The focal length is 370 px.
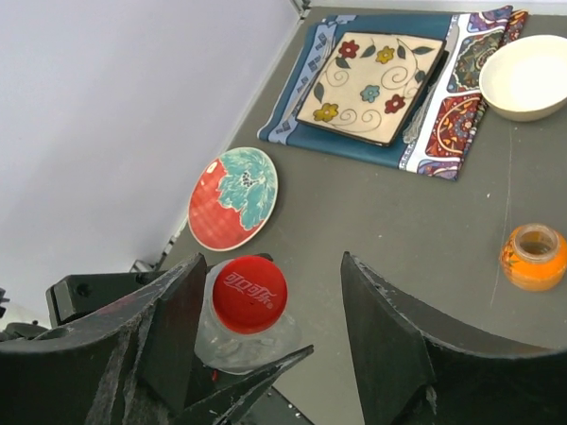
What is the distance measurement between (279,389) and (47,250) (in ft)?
1.627

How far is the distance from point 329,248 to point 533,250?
0.952 ft

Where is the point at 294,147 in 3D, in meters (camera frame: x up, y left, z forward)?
(0.126, -0.021, 0.720)

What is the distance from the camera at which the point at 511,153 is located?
0.515 metres

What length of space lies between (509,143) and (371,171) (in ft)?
0.660

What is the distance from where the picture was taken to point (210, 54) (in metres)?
0.778

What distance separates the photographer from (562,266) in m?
0.380

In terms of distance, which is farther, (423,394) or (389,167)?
(389,167)

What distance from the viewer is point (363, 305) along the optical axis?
0.359 ft

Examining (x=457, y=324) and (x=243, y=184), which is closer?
(x=457, y=324)

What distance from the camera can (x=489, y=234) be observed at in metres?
0.494

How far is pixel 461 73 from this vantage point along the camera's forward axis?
0.590 metres

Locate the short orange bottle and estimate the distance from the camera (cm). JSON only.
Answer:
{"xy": [535, 255], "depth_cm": 36.7}

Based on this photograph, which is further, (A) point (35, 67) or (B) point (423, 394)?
(A) point (35, 67)

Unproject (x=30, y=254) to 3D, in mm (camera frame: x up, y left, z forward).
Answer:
(-77, 464, 671)

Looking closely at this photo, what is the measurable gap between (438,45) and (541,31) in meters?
0.143

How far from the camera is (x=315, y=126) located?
690mm

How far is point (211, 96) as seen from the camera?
0.817 meters
